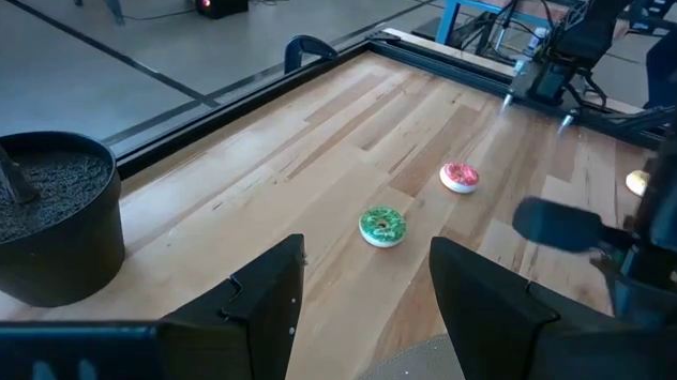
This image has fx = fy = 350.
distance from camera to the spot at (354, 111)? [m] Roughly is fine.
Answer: Approximately 0.56 metres.
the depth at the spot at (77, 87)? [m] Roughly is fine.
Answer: Approximately 2.23 metres.
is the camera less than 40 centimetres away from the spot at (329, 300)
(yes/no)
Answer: Yes.
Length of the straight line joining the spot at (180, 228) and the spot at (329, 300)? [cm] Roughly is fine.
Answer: Approximately 17 centimetres.
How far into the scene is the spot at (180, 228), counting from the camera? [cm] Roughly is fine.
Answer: Approximately 35 centimetres.
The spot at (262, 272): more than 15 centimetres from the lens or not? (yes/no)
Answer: No.
